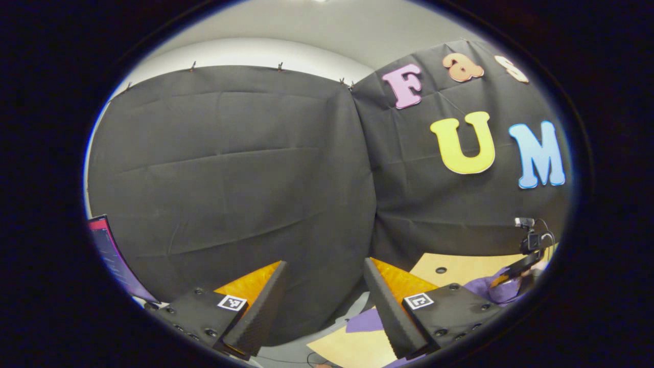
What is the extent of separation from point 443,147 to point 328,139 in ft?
2.440

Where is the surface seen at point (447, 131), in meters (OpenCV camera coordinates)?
(0.710, -0.379, 0.719)

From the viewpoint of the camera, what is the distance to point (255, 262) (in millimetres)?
641

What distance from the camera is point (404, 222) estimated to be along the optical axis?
1.064 metres

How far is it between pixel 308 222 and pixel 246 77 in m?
1.053

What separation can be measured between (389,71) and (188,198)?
1.669 m

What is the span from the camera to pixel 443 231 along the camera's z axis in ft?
2.652

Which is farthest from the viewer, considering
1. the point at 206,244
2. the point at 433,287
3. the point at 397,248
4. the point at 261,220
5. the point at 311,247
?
the point at 397,248

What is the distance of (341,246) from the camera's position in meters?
1.026

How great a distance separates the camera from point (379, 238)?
127.8 centimetres

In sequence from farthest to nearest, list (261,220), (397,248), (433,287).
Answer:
(397,248) > (261,220) > (433,287)

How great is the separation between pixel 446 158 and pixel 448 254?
26.87 inches

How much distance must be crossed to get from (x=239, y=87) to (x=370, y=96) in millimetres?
1062

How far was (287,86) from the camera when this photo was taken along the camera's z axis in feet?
2.824

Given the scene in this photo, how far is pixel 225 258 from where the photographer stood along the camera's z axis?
55.1cm

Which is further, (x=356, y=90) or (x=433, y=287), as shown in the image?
(x=356, y=90)

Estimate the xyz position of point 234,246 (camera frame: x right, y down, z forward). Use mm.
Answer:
(-409, 295, 594)

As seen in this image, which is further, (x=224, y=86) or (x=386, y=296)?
(x=224, y=86)

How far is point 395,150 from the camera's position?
3.593 feet

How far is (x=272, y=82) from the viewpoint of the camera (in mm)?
791

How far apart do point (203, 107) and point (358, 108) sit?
1.263 m

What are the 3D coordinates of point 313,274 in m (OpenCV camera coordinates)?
(-0.081, 0.586, 0.841)

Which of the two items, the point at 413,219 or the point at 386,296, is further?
the point at 413,219
